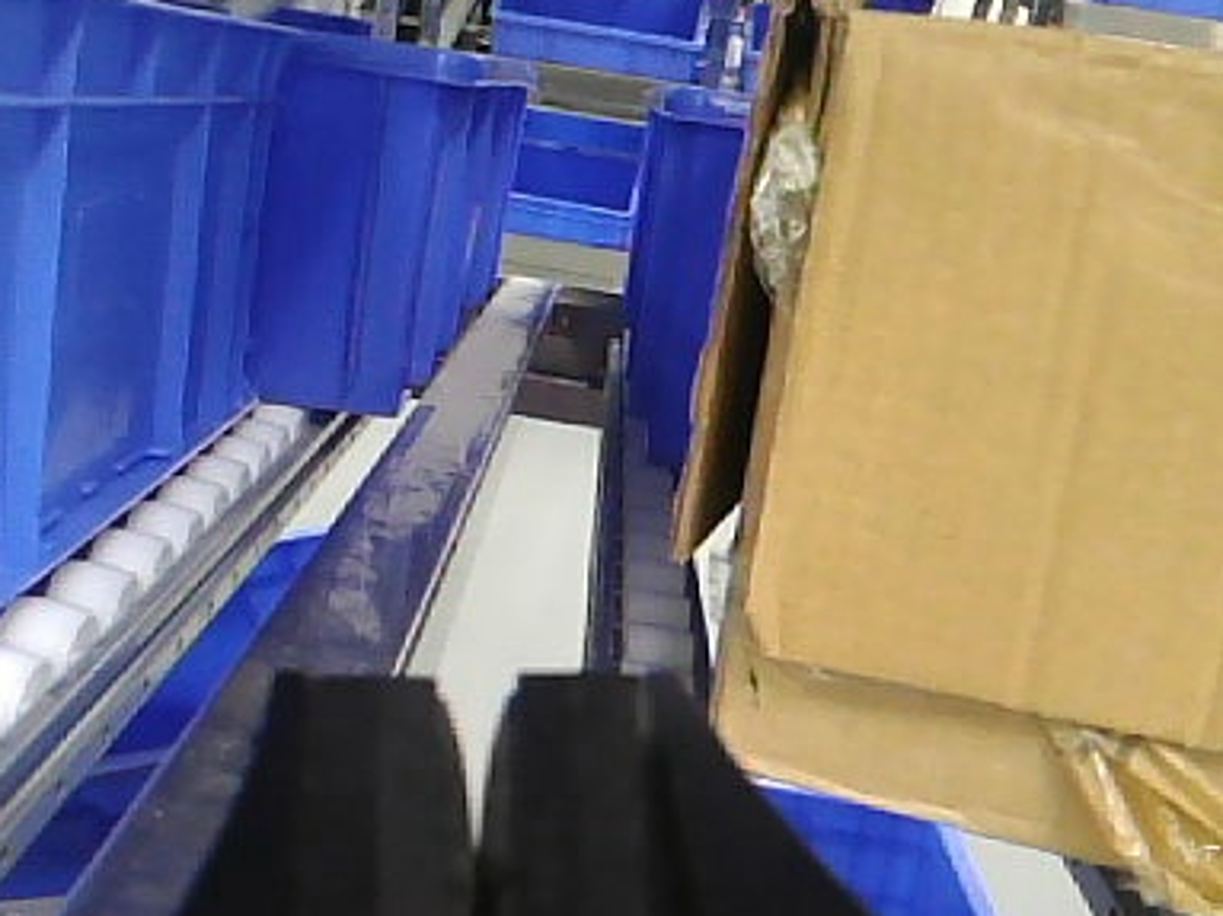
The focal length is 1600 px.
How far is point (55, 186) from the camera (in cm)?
41.1
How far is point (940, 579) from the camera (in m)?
0.376
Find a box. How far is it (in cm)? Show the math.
Pixel: (1116, 473)
Opposite edges: (1102, 861), (1164, 50)
Apparent size = sqrt((1164 - 1102)**2 + (861 - 50)**2) = 813 px
True size ~ 19.0 cm
Distance from the camera = focal length * true size / apparent size = 1600 * 19.0 / 813 = 37.4 cm
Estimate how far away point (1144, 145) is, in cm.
35.8
